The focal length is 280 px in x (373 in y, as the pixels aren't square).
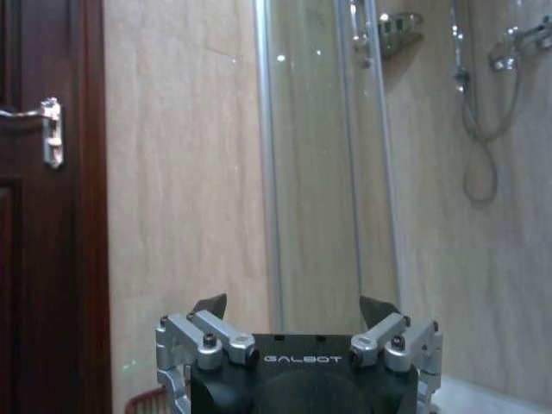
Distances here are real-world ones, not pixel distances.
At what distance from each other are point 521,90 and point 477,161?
24.9 centimetres

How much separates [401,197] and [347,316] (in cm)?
90.6

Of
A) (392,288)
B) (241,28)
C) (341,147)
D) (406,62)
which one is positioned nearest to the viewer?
(392,288)

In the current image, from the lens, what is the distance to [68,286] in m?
0.78

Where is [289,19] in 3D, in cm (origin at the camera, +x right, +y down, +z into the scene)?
(3.4, -51.6, 101.1)

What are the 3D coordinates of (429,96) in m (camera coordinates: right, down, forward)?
(0.758, -0.430, 1.415)

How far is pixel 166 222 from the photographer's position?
2.788 ft

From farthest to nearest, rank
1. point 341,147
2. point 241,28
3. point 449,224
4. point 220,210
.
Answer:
point 449,224, point 241,28, point 220,210, point 341,147

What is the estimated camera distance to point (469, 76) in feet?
4.12

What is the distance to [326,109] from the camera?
83.8cm

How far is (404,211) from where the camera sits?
150.6 cm

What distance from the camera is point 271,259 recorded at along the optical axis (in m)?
1.02

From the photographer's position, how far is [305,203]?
90.9cm

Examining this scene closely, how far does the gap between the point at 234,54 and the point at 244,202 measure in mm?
414

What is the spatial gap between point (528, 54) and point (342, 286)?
1071 millimetres

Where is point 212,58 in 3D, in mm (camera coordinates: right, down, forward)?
(-237, -399, 985)

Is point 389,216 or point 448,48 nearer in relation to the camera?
point 389,216

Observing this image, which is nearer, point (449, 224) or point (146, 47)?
point (146, 47)

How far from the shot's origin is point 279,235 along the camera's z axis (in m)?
1.02

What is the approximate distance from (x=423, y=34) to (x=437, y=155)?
18.94 inches

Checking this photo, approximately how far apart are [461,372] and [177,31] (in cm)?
158.8

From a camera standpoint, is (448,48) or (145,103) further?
(448,48)

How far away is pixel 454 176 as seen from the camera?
1.32 metres
